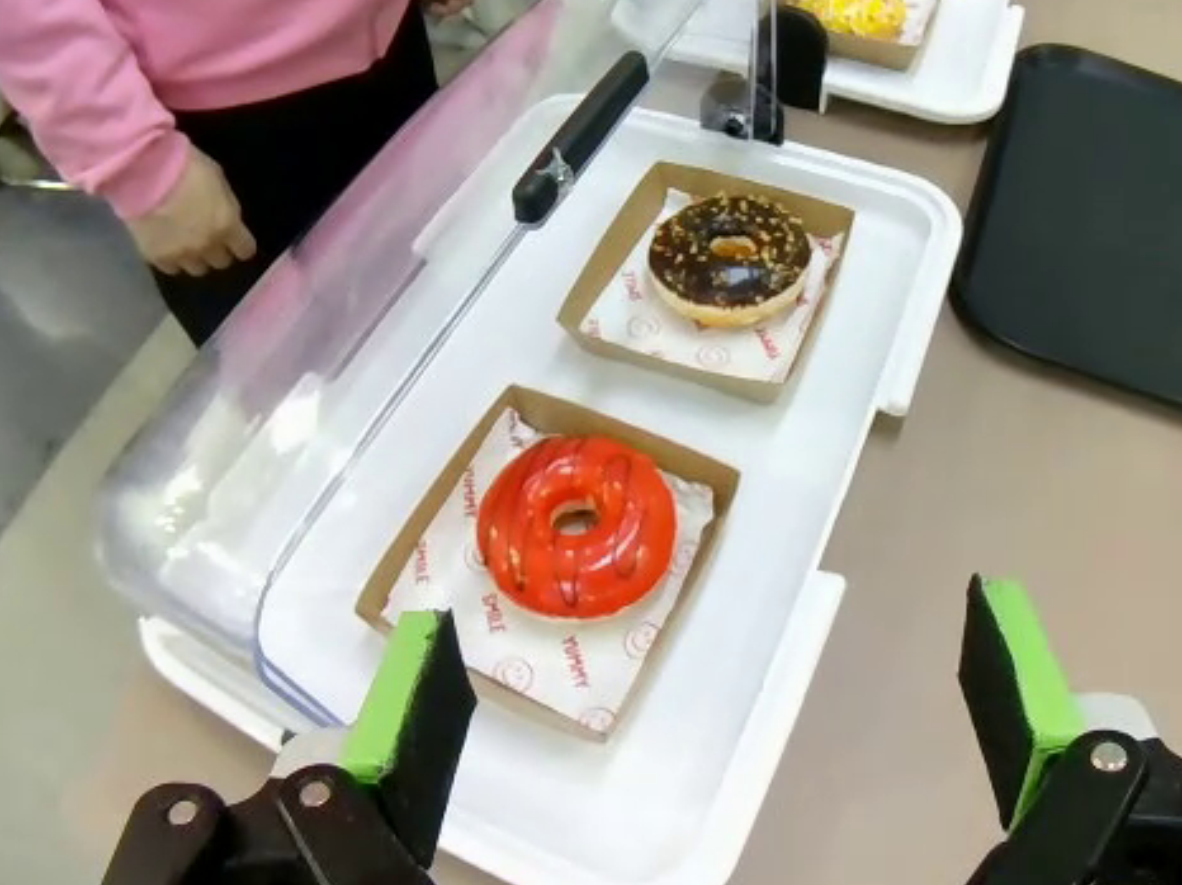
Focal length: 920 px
Operator: How broad is the donut seen at (577, 518) in centimetres? Return JSON.
Robot: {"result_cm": 9}
Operator: Give me the range from the camera to the donut seen at (577, 518). [centimetres] Return JSON.
Robot: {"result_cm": 43}
Operator: Which is further off, the black tray seen at (1140, 239) or the white paper liner seen at (577, 668)? Return JSON.
Robot: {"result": "black tray"}
